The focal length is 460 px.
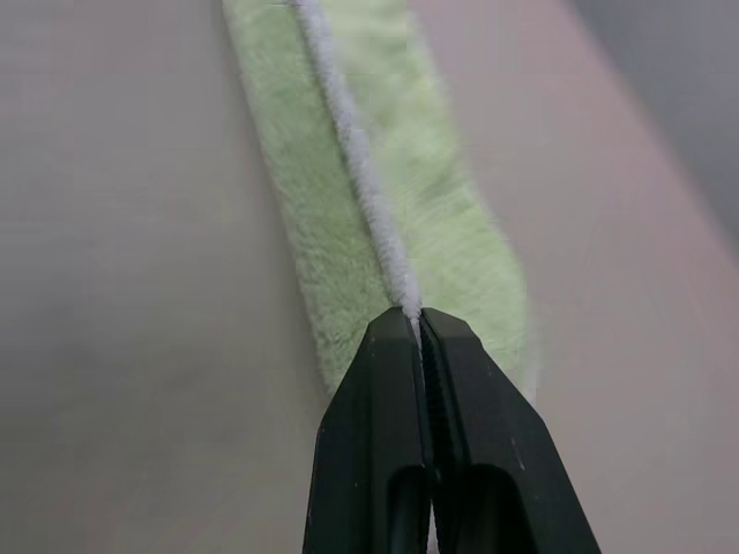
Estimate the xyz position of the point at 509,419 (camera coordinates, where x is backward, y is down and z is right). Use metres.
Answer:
(-0.064, 0.020, 0.021)

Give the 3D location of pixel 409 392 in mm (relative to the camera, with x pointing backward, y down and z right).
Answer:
(-67, 17, 7)

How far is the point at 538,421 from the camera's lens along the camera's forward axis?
65mm

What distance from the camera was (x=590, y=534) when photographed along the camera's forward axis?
2.15 inches

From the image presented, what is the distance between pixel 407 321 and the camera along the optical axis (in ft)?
0.28

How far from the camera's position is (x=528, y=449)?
0.200 feet

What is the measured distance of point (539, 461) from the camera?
0.06m

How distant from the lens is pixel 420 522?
0.197 feet

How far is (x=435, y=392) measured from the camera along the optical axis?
7.1 centimetres

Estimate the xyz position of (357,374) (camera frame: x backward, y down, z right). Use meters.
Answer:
(-0.074, 0.016, -0.001)

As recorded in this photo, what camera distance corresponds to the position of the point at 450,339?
76 millimetres

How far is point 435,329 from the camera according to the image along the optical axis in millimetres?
81
